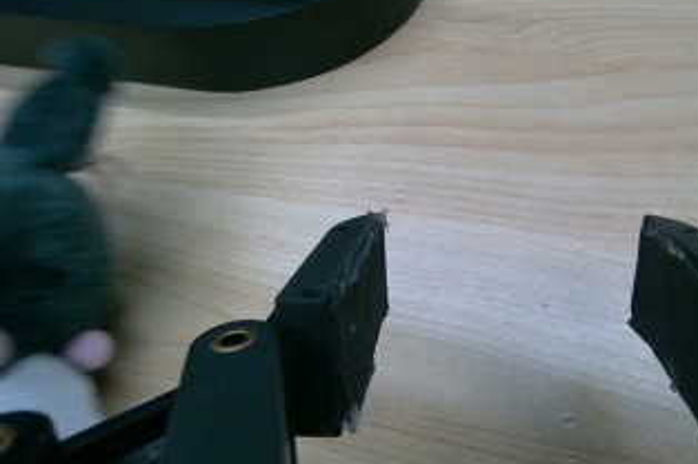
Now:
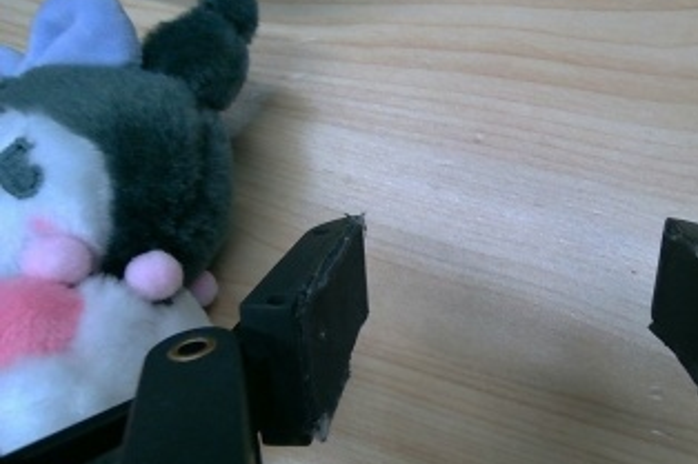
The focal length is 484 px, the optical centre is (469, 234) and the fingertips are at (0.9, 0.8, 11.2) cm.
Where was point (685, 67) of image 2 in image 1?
[588, 123]
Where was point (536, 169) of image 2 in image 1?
[452, 221]
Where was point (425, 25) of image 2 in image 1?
[356, 108]
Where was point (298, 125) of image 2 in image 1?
[238, 199]
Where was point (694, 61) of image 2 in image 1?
[596, 117]
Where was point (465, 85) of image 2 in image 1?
[389, 154]
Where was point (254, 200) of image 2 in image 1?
[192, 268]
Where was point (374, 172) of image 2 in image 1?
[304, 234]
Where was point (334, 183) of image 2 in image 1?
[267, 247]
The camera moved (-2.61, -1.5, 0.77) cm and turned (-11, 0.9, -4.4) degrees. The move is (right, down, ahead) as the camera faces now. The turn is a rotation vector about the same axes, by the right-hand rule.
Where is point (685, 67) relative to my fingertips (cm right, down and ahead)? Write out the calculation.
Same point in image 1: (588, 123)
Lens distortion: small
With the camera's turn undone = (588, 123) rotated by (11, -0.9, 4.4) degrees = (600, 30)
Disparity in x = 600 - 685 = -85 px
Pixels from centre = 600 - 469 = 131 px
Depth = (focal length * move right - pixels from centre * move ahead) / disparity = (484 * (-2.61) - 131 * 0.77) / (-85) = (-1263.24 - 100.87) / (-85) = -1364.11 / (-85) = 16.0 cm
Right of the camera = (x - centre x) * depth / focal length = (685 - 469) * 16.0 / 484 = 7.1 cm
Down from the camera = (y - centre y) * depth / focal length = (67 - 234) * 16.0 / 484 = -5.5 cm
Offset = (right, down, depth) - fingertips = (7.1, -5.5, 16.0) - (0.9, 0.8, 11.2) = (6.2, -6.3, 4.8) cm
Would the fingertips close on that exact spot? no
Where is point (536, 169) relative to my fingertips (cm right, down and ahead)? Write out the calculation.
Same point in image 1: (452, 221)
Lens distortion: small
With the camera's turn undone = (452, 221) rotated by (11, -0.9, 4.4) degrees = (449, 125)
Disparity in x = 449 - 536 = -87 px
Pixels from centre = 449 - 469 = -20 px
Depth = (focal length * move right - pixels from centre * move ahead) / disparity = (484 * (-2.61) - (-20) * 0.77) / (-87) = (-1263.24 - (-15.4)) / (-87) = -1247.84 / (-87) = 14.3 cm
Right of the camera = (x - centre x) * depth / focal length = (536 - 469) * 14.3 / 484 = 2.0 cm
Down from the camera = (y - centre y) * depth / focal length = (169 - 234) * 14.3 / 484 = -1.9 cm
Offset = (right, down, depth) - fingertips = (2.0, -1.9, 14.3) - (0.9, 0.8, 11.2) = (1.1, -2.7, 3.1) cm
Would the fingertips close on that exact spot? no
